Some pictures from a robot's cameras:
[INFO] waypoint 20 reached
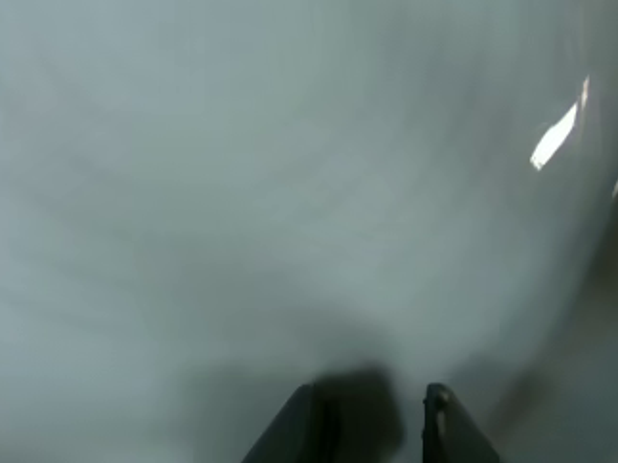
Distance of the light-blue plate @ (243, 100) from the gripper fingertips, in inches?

about 2.0 in

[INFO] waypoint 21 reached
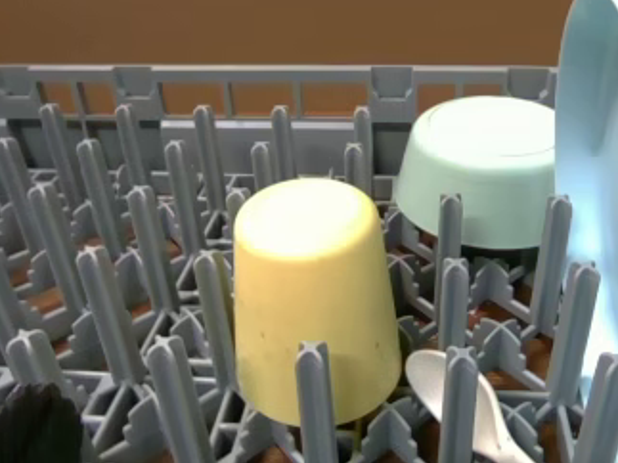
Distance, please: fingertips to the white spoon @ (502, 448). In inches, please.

about 6.7 in

